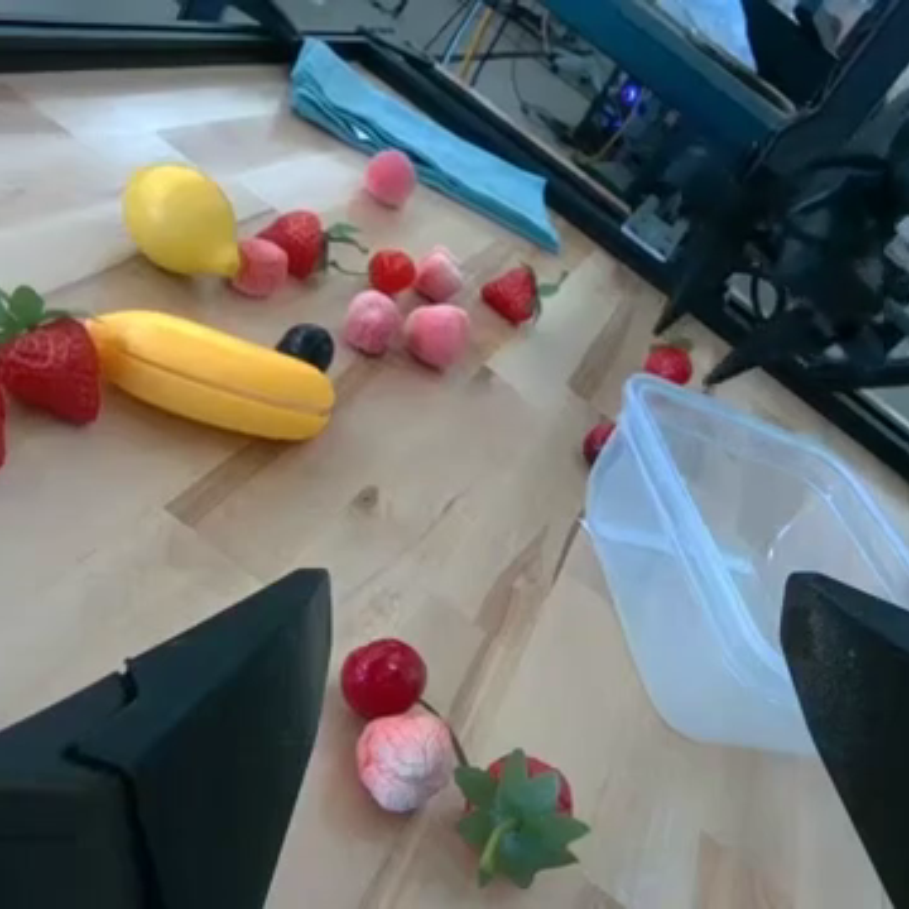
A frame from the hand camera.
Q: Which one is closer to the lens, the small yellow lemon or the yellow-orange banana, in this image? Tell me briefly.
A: The yellow-orange banana is nearer the lens.
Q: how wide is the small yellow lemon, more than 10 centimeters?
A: no
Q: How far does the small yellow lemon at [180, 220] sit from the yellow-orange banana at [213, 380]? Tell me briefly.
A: Looks like 12 centimeters.
